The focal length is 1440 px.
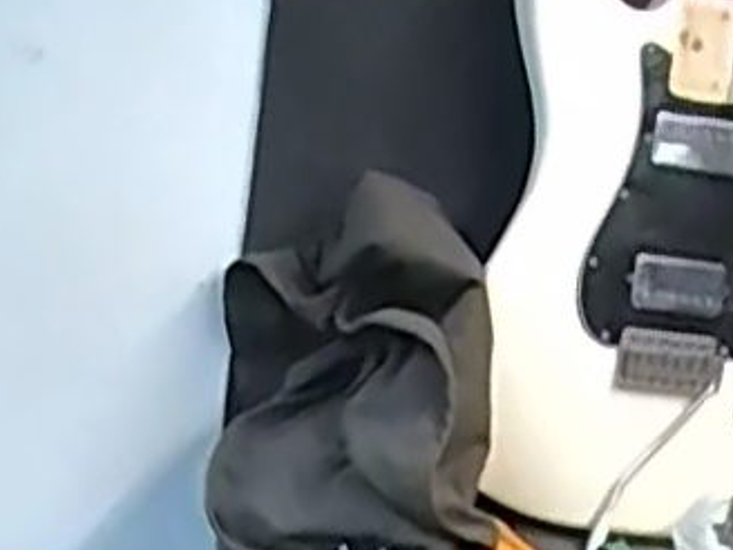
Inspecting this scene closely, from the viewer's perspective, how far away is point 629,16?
1.057 meters

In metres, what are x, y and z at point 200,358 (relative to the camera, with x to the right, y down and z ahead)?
(-0.150, 0.075, 1.291)

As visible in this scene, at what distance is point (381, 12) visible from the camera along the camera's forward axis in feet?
3.524

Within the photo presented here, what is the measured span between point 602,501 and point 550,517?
0.043 m

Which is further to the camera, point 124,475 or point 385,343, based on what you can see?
point 124,475

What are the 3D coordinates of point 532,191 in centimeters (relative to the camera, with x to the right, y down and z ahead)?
(12.0, -6.0, 105.6)

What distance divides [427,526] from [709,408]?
277mm

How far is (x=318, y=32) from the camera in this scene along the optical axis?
1.072 m

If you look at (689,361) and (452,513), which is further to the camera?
(689,361)

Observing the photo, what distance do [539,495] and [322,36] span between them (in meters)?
0.370

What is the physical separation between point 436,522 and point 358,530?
6.8 centimetres

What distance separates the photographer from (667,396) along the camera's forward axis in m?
1.077

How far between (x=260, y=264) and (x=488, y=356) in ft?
0.647

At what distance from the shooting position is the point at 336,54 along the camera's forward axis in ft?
3.529

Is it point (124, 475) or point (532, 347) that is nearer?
point (532, 347)

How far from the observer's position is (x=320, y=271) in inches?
44.11

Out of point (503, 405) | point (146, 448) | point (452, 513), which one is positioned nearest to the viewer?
point (452, 513)

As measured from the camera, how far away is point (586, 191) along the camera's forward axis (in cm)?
104.8

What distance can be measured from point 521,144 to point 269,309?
223 mm

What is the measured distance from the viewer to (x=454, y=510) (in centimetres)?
93.7

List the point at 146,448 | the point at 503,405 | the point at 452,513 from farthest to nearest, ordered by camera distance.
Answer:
the point at 146,448, the point at 503,405, the point at 452,513

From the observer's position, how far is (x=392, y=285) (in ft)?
3.258

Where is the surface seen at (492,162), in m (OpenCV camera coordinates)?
(0.093, -0.083, 1.080)
